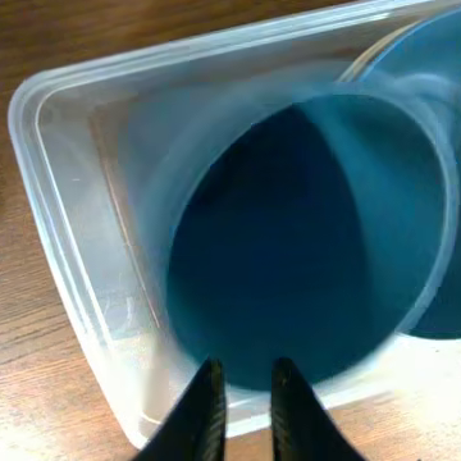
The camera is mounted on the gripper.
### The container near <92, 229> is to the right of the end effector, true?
nope

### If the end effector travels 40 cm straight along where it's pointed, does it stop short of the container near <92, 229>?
nope

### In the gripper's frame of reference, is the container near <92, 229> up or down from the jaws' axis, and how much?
4.5 cm down

